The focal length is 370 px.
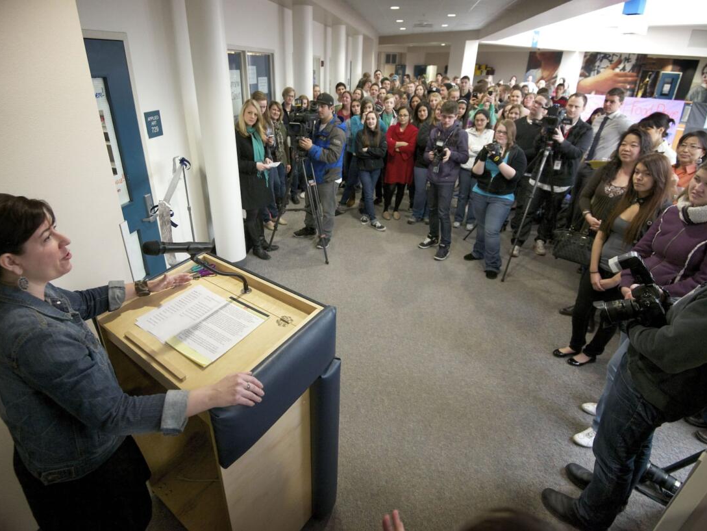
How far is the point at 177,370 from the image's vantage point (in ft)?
3.57

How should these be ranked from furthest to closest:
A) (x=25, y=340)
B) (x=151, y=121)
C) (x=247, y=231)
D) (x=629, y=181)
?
(x=247, y=231), (x=151, y=121), (x=629, y=181), (x=25, y=340)

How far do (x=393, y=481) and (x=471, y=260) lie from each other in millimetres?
2766

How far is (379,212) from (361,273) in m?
1.84

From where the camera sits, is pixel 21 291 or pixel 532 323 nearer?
pixel 21 291

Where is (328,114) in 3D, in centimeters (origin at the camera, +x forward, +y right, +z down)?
(373, -25, -152)

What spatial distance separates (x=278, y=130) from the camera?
4025 mm

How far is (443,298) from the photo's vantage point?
3.49m

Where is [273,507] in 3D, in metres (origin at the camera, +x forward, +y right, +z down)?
(1.39, -0.30, 0.91)

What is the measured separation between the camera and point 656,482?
1.84 m

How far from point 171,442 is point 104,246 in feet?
3.25

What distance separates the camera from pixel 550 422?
7.52 ft

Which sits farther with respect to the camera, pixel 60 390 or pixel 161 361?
pixel 161 361

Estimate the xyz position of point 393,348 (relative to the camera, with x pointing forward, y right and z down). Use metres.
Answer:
(2.84, 0.30, 0.63)

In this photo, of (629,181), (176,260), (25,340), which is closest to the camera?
(25,340)

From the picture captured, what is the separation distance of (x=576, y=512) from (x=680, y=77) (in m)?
15.4

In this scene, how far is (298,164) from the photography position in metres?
3.98

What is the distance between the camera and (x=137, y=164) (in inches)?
109

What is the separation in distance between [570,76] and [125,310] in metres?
17.1

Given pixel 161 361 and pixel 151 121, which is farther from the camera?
pixel 151 121

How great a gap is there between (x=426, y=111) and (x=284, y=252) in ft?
8.39

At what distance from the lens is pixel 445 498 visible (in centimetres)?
186

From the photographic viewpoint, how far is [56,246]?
0.93 meters
